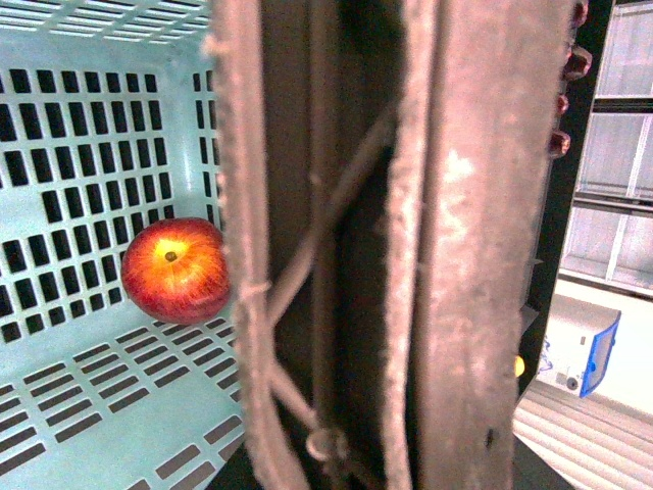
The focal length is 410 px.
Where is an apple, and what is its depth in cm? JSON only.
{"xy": [176, 280], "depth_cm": 26.4}
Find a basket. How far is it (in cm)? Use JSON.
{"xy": [118, 398], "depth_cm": 26.5}
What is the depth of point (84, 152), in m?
0.277
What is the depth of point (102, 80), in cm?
27.6
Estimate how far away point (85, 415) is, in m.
0.251
